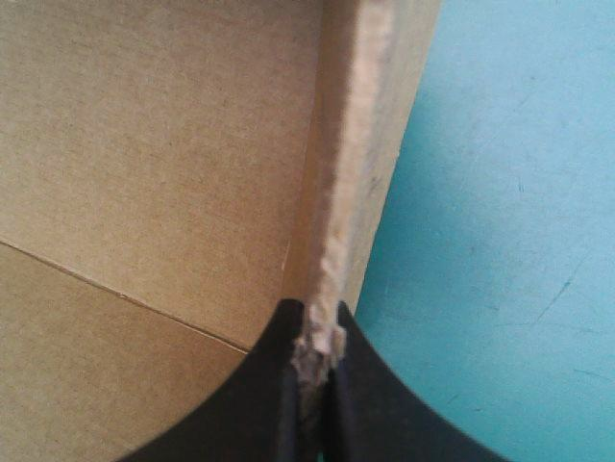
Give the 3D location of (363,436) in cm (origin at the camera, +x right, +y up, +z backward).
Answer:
(0.8, -3.1, -6.5)

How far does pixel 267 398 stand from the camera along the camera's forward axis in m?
0.075

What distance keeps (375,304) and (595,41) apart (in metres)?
0.177

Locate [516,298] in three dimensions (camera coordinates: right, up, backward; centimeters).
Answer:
(11.1, -4.8, -25.2)

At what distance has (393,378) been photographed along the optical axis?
8.4 cm

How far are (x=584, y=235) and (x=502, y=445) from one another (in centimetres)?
11.9

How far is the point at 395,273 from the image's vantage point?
0.268m

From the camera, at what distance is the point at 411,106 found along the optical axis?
0.261 meters

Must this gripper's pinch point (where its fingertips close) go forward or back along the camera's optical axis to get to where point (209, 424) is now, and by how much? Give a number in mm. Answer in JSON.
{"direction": "back", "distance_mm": 55}

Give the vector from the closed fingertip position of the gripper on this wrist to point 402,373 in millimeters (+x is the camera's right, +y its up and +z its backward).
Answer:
(52, -61, -146)

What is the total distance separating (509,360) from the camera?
254mm

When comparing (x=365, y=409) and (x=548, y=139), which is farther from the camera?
(x=548, y=139)

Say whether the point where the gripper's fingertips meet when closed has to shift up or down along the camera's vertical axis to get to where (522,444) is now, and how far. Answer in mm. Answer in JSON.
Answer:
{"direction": "down", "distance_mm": 92}

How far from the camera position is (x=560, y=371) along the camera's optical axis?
0.248m

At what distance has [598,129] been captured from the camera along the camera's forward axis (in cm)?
24.0

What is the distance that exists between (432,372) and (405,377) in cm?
1.5

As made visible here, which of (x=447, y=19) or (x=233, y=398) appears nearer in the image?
(x=233, y=398)

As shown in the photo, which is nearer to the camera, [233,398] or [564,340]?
[233,398]

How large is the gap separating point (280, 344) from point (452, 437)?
0.038m

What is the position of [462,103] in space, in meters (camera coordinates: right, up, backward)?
(0.084, 0.057, -0.257)

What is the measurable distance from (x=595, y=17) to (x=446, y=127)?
0.088m

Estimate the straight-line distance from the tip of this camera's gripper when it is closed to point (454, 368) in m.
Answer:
0.169

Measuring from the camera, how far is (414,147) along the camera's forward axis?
0.865 feet

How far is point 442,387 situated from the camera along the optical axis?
10.35 inches
